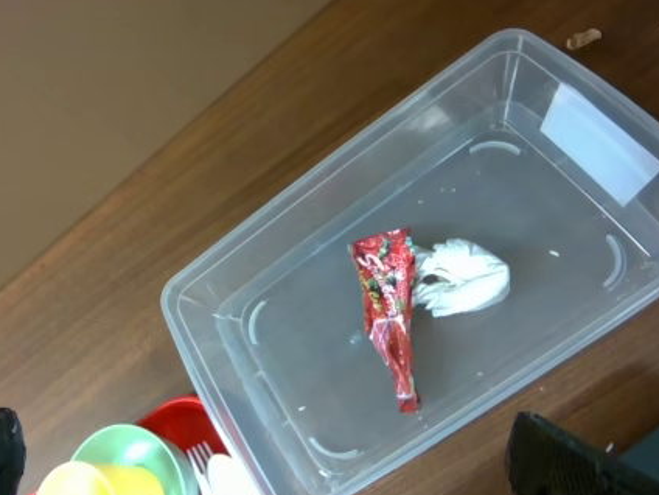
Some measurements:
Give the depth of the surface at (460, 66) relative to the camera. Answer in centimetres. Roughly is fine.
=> About 36 centimetres.
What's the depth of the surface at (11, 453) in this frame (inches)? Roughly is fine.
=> About 3 inches.
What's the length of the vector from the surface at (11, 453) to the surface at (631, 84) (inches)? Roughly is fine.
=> About 19 inches.
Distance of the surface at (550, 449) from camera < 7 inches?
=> Yes.
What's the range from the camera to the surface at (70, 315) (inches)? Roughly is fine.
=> About 19 inches.
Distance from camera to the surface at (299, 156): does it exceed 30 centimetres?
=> Yes.
